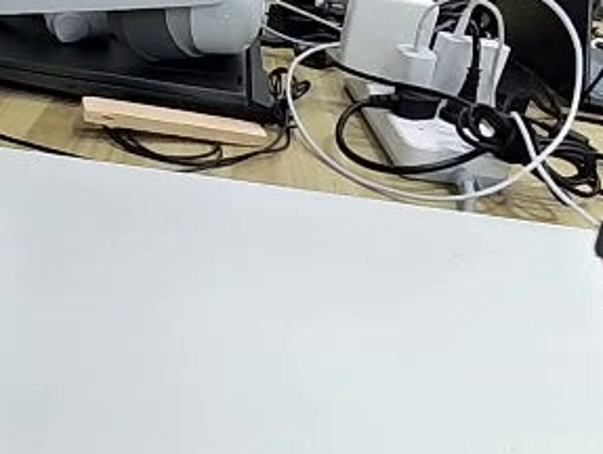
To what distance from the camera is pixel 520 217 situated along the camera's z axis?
475mm

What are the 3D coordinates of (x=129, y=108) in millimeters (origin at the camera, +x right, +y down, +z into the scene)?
(-124, -86, 456)

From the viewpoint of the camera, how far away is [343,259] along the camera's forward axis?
0.365 metres

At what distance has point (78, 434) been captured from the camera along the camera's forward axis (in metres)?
0.230

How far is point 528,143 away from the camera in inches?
18.16

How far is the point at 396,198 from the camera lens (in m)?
0.464

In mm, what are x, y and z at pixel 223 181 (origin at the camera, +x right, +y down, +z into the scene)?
(-51, -30, 416)

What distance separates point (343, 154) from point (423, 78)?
0.107m

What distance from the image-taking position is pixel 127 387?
25.4cm

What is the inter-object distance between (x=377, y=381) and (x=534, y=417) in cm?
7.1

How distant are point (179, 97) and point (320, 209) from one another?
0.538ft

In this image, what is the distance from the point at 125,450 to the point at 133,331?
0.065 m

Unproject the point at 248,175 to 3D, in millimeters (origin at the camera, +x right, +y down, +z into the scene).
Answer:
(-38, -37, 450)

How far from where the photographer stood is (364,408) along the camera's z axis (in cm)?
26.8

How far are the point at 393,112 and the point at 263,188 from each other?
0.172 m

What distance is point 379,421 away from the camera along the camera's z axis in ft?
0.865

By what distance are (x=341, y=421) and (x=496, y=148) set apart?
0.293 metres

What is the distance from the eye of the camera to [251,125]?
0.498 metres
